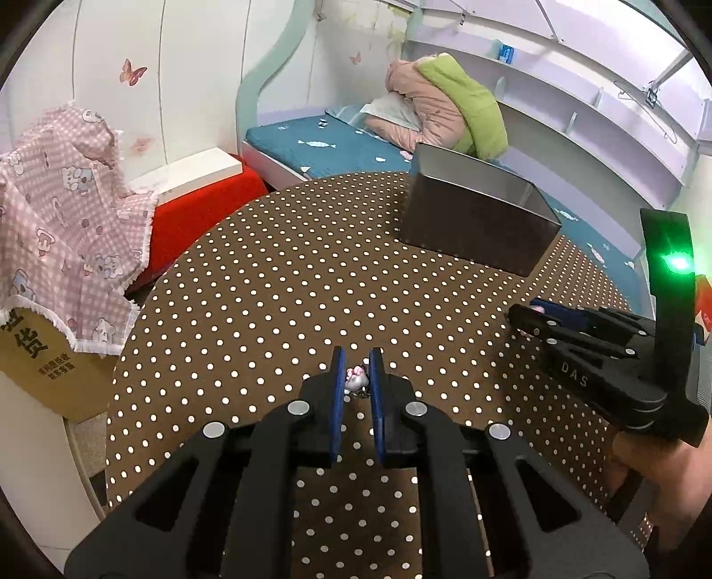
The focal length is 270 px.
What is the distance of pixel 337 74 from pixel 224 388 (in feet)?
5.57

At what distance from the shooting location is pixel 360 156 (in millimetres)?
1055

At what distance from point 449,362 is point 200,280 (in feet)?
0.61

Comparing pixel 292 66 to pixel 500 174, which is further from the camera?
pixel 292 66

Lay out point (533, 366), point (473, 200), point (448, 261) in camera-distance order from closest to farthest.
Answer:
point (533, 366), point (473, 200), point (448, 261)

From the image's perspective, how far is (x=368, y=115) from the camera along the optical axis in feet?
3.99

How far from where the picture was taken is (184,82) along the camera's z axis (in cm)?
74.3

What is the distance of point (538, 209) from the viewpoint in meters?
0.23

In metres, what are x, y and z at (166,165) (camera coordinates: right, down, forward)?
(-0.882, -0.565, 0.944)

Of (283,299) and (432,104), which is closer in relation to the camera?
(283,299)

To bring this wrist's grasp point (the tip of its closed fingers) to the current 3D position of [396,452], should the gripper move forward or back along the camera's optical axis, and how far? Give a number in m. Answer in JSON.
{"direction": "back", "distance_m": 0.072}

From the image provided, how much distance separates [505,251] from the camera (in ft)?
0.73

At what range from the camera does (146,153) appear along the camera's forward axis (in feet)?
2.75

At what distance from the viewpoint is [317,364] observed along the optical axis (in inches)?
6.07

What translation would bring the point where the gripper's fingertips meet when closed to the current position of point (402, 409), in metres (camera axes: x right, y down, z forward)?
(0.013, 0.001, -0.058)

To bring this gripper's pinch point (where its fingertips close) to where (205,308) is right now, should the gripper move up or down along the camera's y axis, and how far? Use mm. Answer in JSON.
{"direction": "up", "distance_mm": 20}

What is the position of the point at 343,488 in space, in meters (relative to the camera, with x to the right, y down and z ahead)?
(-0.006, 0.100, 0.109)

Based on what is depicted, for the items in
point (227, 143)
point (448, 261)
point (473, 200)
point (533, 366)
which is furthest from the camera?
point (227, 143)

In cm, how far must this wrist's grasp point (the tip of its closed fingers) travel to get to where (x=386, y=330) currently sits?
5.1

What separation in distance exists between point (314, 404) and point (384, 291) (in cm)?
13.2

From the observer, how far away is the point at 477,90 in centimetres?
98.4

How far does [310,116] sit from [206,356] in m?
1.59

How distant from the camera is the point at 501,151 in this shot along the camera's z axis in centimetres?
112.2

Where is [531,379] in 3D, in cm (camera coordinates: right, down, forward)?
(13.0, 6.8, 16.3)

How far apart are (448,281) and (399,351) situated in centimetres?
8.2

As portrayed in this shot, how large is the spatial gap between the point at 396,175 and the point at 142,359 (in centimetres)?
33.7

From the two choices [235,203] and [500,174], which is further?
[235,203]
